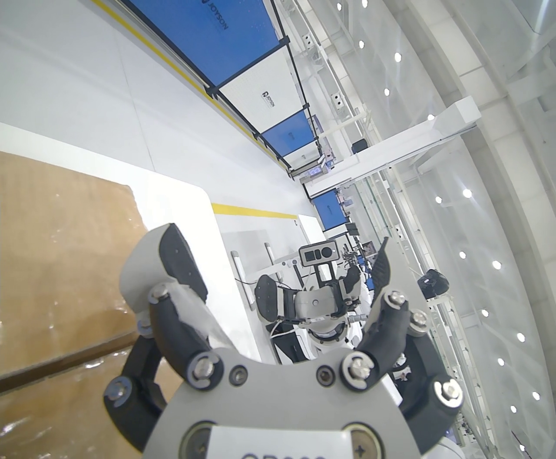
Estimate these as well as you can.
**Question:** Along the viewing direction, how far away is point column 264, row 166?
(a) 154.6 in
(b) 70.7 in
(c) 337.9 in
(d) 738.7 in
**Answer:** a

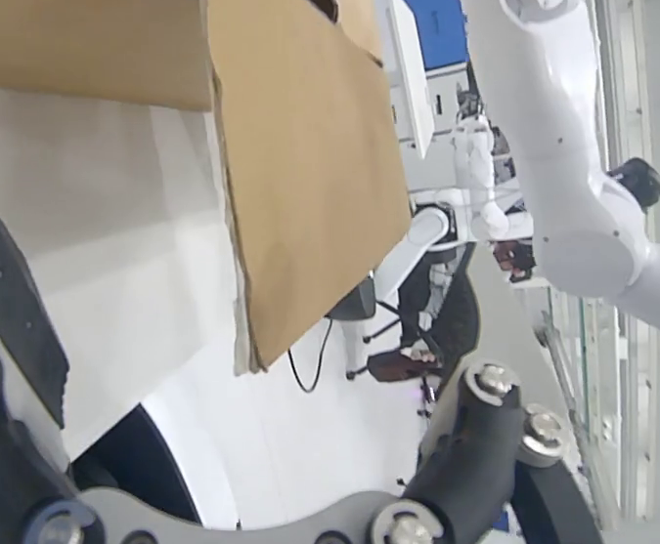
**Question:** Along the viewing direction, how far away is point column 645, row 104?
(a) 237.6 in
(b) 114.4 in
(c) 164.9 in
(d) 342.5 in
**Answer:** d

